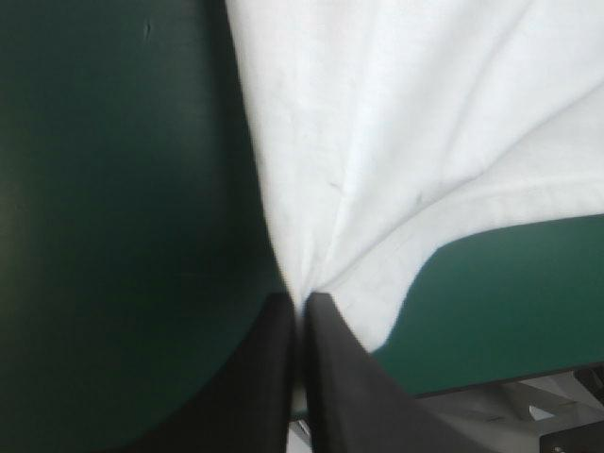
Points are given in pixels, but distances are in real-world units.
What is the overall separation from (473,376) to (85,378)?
181 millimetres

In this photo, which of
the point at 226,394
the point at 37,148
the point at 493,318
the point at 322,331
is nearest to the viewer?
the point at 226,394

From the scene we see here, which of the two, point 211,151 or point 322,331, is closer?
point 322,331

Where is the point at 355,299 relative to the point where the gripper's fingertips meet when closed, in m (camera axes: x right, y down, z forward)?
(0.024, 0.012, 0.092)

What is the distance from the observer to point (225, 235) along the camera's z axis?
0.651ft

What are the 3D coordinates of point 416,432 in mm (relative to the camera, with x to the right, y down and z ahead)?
(16, 30, 62)

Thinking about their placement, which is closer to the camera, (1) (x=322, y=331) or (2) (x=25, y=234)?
(1) (x=322, y=331)

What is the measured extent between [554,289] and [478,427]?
19.7cm

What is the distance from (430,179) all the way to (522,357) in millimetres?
114

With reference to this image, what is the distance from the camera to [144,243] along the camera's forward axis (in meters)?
0.191

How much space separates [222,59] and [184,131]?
0.033 metres

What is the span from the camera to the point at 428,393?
0.231 meters

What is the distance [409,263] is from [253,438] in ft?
0.552

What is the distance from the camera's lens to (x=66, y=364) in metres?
0.187

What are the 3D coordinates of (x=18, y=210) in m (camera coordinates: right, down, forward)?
(-0.106, 0.003, 0.178)

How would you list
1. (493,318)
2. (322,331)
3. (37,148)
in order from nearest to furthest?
(322,331) < (37,148) < (493,318)

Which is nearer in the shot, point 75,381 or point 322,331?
point 322,331

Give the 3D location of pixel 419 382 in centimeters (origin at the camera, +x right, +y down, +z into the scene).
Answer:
(5.9, 8.8, 22.9)

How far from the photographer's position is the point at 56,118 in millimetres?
179

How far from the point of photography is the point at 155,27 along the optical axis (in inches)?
7.34

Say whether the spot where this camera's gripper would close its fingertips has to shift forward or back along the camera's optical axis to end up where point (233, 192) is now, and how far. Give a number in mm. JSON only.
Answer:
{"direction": "forward", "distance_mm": 77}

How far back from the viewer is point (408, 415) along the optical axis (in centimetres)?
6.7

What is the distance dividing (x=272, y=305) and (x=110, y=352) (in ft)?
0.379

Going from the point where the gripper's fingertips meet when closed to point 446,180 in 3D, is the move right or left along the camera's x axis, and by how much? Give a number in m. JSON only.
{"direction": "right", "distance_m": 0.064}

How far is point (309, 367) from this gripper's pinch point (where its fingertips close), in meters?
0.017

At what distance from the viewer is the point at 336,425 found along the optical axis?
0.213ft

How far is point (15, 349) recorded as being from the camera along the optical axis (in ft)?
0.597
